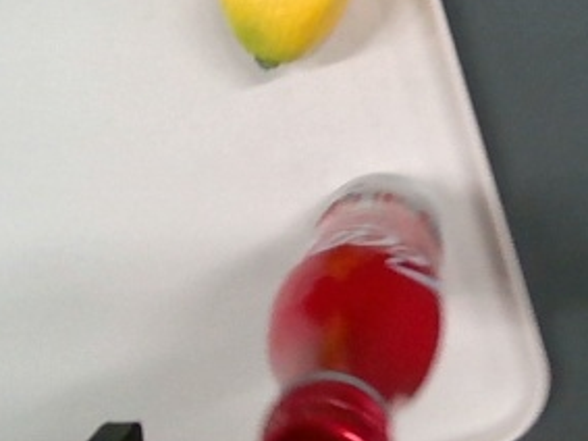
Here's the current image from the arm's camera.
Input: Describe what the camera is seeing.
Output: A white tray with a rounded corner lies on a dark grey surface. A bottle with a red label and red cap is in the lower part of the view, and a yellow fruit is partly visible at the top. A small dark object pokes in at the bottom left edge.
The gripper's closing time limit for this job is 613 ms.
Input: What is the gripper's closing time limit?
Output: 613 ms
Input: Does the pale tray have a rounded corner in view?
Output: Yes, it does.
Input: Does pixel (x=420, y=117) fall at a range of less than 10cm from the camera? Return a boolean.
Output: false
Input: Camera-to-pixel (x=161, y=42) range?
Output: approximately 33.5cm
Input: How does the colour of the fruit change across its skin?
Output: It is mostly yellow and turns greenish toward the tip.
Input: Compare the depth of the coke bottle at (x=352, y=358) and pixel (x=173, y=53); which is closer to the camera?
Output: the coke bottle at (x=352, y=358)
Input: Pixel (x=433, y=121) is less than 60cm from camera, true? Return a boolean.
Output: true
